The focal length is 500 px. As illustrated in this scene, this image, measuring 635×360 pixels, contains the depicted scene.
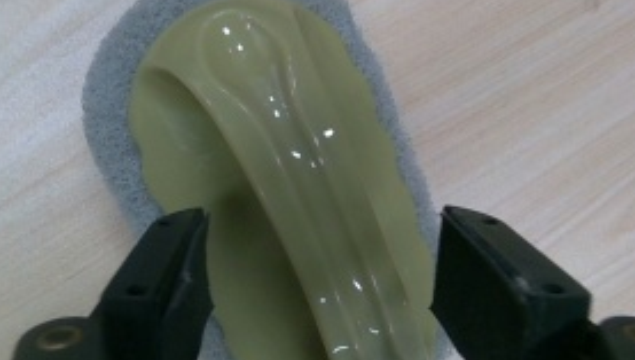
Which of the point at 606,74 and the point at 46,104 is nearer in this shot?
the point at 46,104

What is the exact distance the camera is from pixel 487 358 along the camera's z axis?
0.083 m

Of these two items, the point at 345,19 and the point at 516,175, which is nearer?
the point at 345,19

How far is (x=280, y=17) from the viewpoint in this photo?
0.110 m

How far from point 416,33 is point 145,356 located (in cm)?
13.3

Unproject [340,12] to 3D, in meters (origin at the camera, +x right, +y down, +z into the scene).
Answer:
(0.007, -0.051, 0.156)

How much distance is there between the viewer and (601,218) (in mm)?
193

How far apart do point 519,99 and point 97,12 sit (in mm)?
138

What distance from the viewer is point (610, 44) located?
187 mm

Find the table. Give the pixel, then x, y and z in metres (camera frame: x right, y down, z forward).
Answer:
[592,85], at (0.097, -0.033, 0.187)

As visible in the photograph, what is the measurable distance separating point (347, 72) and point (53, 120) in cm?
8.3

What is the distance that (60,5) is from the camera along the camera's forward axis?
0.134m

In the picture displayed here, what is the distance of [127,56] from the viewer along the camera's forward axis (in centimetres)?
13.7

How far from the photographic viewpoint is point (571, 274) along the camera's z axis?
19.2 centimetres

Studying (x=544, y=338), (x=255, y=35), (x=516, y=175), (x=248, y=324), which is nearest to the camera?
(x=544, y=338)

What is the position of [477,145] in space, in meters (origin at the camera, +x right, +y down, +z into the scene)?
(0.054, -0.011, 0.175)

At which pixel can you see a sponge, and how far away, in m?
(269, 180), 0.101 m

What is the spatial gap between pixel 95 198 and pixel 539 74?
0.152m

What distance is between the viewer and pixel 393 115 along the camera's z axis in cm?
16.4
